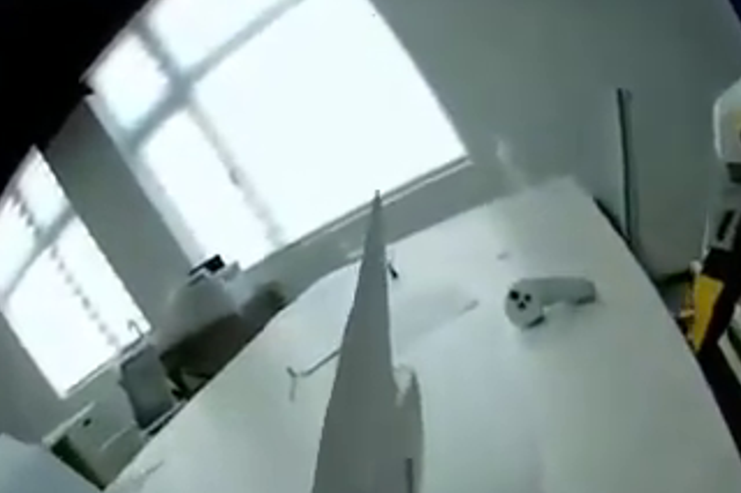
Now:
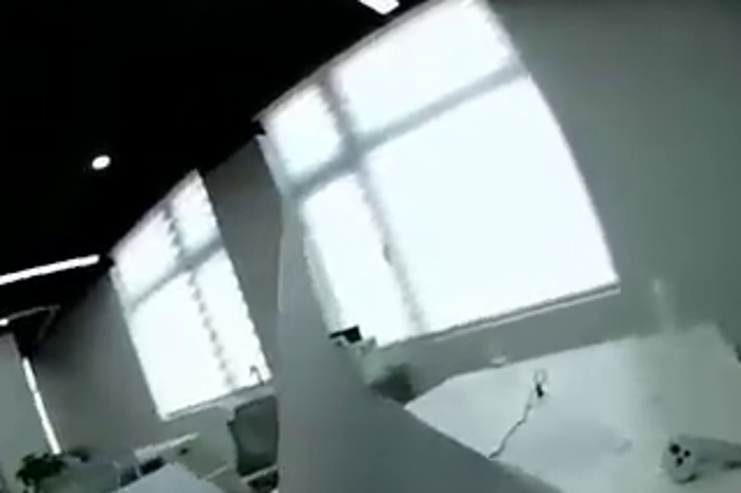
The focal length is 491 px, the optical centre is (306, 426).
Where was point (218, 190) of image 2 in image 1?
[59, 160]
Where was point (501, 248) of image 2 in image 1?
[343, 146]
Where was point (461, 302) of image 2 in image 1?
[313, 206]
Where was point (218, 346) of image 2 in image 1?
[93, 310]
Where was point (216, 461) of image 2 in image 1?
[117, 423]
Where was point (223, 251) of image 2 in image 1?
[76, 217]
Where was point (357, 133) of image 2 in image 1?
[181, 68]
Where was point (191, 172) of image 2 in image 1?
[29, 150]
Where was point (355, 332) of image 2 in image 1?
[217, 261]
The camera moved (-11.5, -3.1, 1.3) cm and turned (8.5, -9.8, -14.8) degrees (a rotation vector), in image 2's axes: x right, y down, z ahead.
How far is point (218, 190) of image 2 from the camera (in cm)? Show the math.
In image 1: (59, 160)
Lens distortion: too large to triangulate
Estimated depth: about 322.3 cm
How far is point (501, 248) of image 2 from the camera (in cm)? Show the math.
In image 1: (343, 146)
Lens distortion: too large to triangulate
Estimated depth: about 222.7 cm
